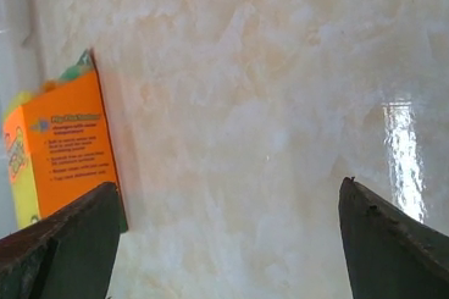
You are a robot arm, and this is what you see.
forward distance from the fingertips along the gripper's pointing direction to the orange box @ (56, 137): 0.15 meters
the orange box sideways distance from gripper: 0.14 meters to the left
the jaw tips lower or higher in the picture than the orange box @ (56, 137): lower
